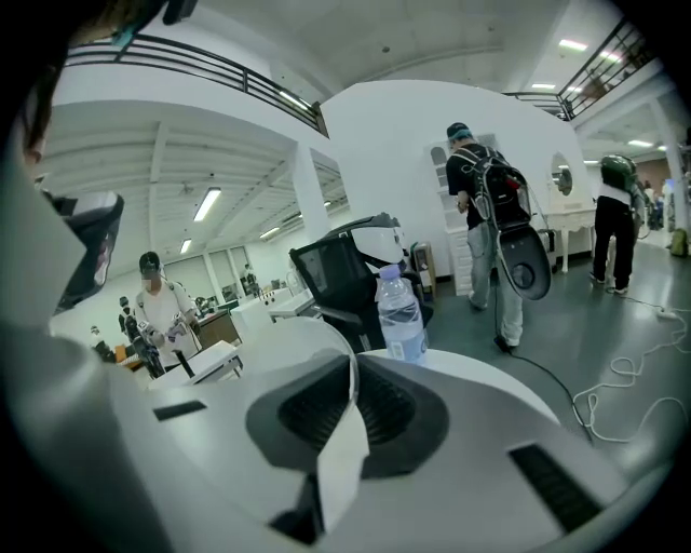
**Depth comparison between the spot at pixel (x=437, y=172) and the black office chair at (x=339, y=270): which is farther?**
spot at pixel (x=437, y=172)

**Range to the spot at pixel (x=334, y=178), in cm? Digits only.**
364.1

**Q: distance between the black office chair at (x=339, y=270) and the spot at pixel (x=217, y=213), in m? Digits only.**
3.954

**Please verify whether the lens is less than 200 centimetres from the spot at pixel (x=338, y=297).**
yes

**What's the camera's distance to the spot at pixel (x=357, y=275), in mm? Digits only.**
1079

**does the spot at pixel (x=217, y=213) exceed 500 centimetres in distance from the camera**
no

